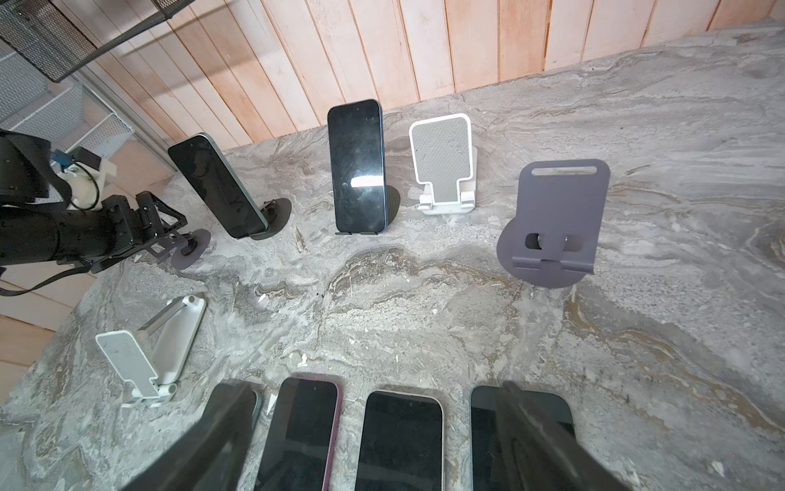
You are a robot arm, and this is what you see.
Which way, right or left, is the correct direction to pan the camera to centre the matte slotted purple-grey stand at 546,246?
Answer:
right
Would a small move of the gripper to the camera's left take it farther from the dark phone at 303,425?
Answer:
no
